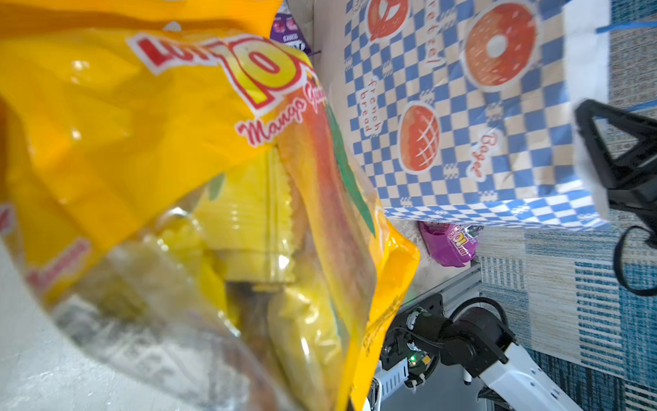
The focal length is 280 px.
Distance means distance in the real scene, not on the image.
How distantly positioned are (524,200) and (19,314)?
1.254 feet

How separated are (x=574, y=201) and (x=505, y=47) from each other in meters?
0.106

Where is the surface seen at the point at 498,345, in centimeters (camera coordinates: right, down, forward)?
(24.9, 19.2, 41.5)

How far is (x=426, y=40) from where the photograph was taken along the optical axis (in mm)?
225

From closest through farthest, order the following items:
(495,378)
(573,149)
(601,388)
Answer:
1. (573,149)
2. (495,378)
3. (601,388)

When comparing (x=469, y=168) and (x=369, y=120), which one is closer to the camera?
(x=469, y=168)

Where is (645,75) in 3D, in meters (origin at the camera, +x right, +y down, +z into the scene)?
(0.547, -0.209, 0.502)

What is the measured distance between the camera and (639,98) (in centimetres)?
50.9

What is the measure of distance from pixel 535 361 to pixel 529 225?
627 mm

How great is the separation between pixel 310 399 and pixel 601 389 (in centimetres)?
81.4

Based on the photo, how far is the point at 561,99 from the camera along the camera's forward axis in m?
0.170

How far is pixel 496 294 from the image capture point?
0.710m

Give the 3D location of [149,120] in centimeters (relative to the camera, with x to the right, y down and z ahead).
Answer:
(-3.9, -1.7, 5.9)

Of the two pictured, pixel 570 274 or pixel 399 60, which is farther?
pixel 570 274

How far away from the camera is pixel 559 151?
17.6 cm

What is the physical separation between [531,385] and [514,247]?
1.184ft

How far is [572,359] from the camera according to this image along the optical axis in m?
0.611

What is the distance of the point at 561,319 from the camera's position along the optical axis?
0.616 meters

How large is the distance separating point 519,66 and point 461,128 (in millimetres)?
48

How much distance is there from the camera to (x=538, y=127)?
18.0cm

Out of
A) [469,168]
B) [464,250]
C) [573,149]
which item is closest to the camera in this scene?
[573,149]

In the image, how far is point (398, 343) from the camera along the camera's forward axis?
479mm

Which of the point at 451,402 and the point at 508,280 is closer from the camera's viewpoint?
the point at 451,402
